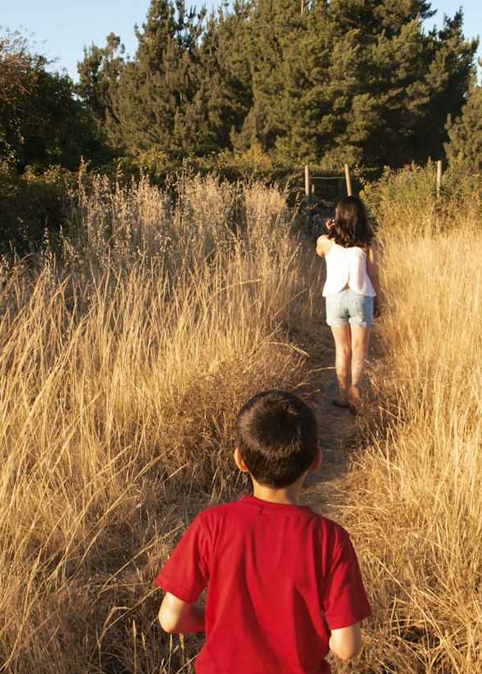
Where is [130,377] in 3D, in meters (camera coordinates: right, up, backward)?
(-0.67, -0.25, -4.64)

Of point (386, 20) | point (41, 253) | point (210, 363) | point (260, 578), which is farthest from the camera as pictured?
point (386, 20)

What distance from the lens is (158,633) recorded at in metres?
2.78

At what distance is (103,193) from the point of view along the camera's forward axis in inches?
376

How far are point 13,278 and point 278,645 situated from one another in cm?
434

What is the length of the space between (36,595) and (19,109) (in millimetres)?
16231

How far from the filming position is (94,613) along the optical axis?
9.03ft

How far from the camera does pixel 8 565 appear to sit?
8.58 feet

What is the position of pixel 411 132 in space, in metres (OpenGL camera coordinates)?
(7.21, 8.62, -33.73)

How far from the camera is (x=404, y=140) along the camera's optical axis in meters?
34.2

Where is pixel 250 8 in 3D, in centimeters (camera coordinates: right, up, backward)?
(45, 1710, -4189)

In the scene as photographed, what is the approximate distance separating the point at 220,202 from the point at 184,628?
9.11 meters

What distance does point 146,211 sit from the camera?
904 centimetres

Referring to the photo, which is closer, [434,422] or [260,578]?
[260,578]

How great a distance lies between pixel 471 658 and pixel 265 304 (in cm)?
510

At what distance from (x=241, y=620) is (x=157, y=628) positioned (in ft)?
4.53

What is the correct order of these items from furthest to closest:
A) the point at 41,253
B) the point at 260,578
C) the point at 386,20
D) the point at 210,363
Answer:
the point at 386,20 → the point at 41,253 → the point at 210,363 → the point at 260,578

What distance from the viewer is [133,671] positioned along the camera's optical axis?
2.57 metres

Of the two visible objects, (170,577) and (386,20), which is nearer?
(170,577)

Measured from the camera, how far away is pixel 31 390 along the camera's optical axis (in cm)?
401

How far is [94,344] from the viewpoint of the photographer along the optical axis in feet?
16.6

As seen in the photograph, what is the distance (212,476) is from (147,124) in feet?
103

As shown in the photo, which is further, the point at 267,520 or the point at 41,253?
the point at 41,253
